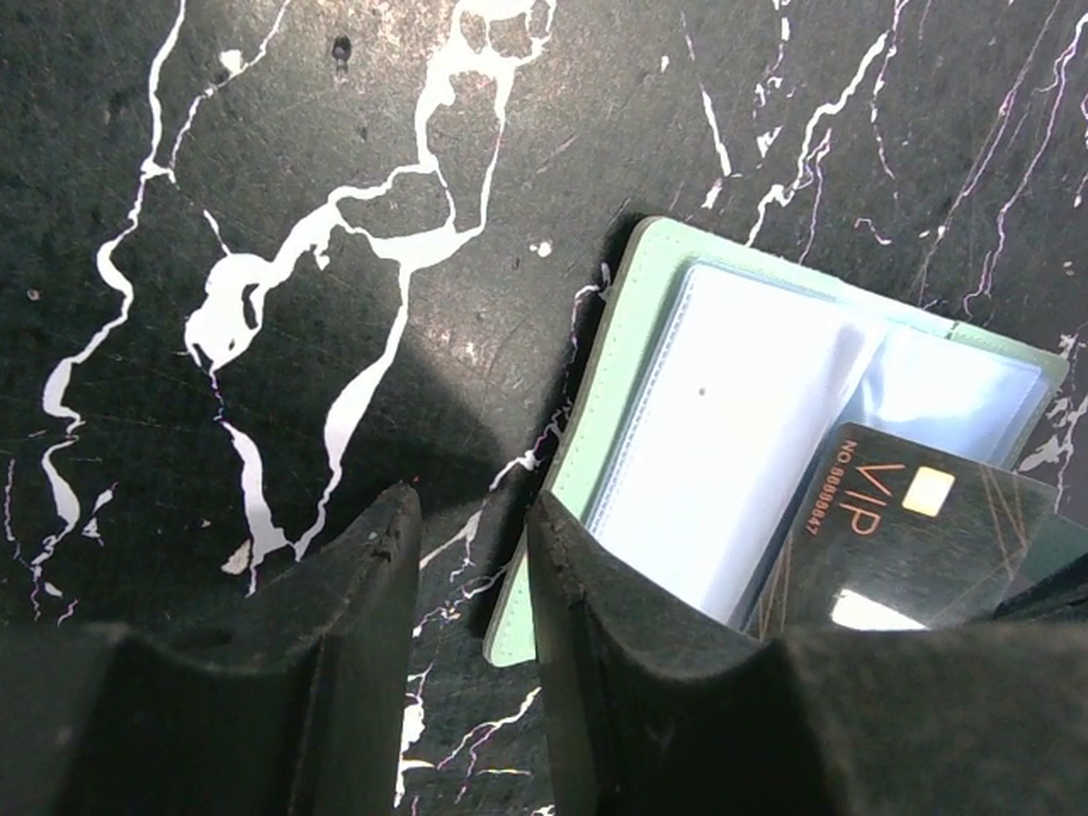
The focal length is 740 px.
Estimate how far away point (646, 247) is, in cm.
14.2
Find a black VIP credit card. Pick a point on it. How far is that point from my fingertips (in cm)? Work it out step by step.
Where the fingertips would meet: pixel (469, 502), depth ≈ 14.9 cm
Black VIP credit card: pixel (917, 522), depth ≈ 17.8 cm
Ahead = object depth − fingertip depth = 17.8 − 14.9 = 2.9 cm
Right of the fingertips ≈ 10.8 cm
Down from the fingertips ≈ 0.8 cm
Distance = √(ahead² + right² + down²) = √(2.9² + 10.8² + 0.8²) = 11.2 cm
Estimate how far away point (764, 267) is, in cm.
15.6
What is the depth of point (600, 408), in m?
0.15
